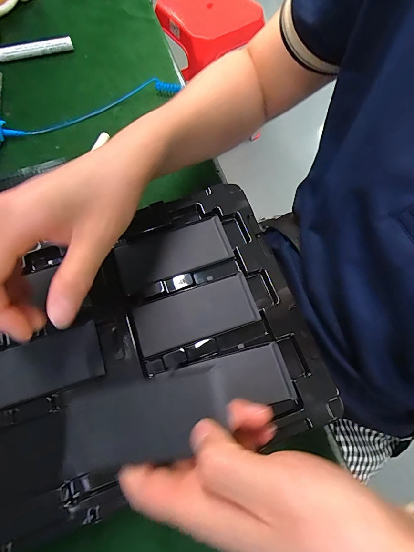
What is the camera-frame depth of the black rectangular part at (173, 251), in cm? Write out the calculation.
Edge pixels: (119, 273), (225, 234)
True size across the line of sight: about 10.0 cm
Size in pixels = sqrt((225 - 119)^2 + (273 - 234)^2) = 113 px
Focal length: about 300 px
Distance from the camera = focal length * true size / size in pixels = 300 * 10.0 / 113 = 26.5 cm
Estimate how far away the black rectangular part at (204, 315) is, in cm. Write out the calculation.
Edge pixels: (137, 334), (251, 295)
True size across the line of sight: about 9.9 cm
Size in pixels = sqrt((251 - 137)^2 + (334 - 295)^2) = 120 px
Distance from the camera = focal length * true size / size in pixels = 300 * 9.9 / 120 = 24.8 cm
